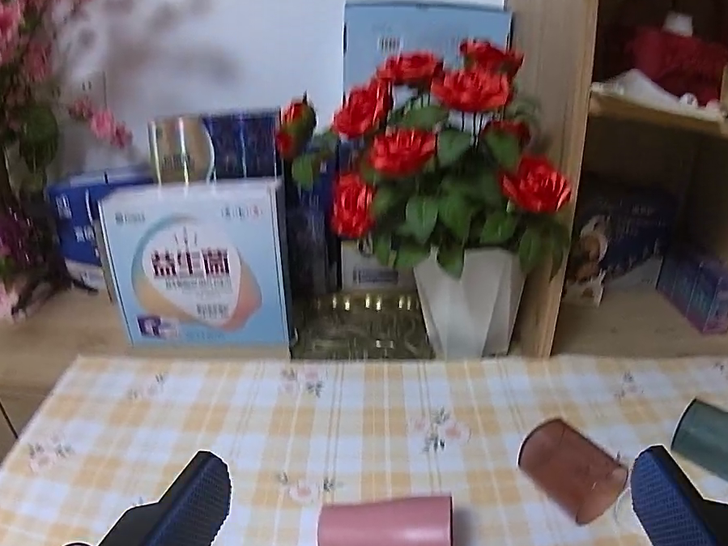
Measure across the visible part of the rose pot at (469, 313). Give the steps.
True size ≈ 13.2 cm
Edge pixels: (422, 311), (520, 297)
Size in pixels = sqrt((520 - 422)^2 + (311 - 297)^2) = 99 px
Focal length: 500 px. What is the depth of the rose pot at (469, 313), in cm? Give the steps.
Distance from the camera = focal length * true size / size in pixels = 500 * 13.2 / 99 = 66.7 cm
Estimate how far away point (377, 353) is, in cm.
72.0
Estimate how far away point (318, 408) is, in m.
0.562
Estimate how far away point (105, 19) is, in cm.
69.1
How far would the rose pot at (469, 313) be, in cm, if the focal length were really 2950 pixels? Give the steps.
Distance from the camera = focal length * true size / size in pixels = 2950 * 13.2 / 99 = 393.3 cm
